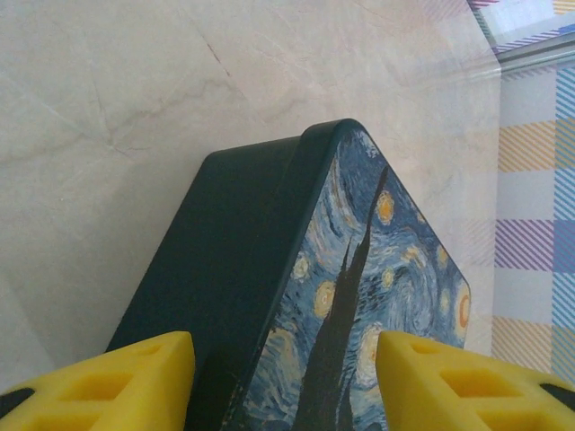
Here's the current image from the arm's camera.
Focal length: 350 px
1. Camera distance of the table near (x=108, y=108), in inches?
The depth is 5.2 inches.
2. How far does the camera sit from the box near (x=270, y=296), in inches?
Its depth is about 3.6 inches.
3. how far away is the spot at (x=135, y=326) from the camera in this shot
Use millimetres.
About 126 millimetres from the camera.
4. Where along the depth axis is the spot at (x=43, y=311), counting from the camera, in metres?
Its depth is about 0.117 metres.
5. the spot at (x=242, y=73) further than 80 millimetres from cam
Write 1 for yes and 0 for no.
1
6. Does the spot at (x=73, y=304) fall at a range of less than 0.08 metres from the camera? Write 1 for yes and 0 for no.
0
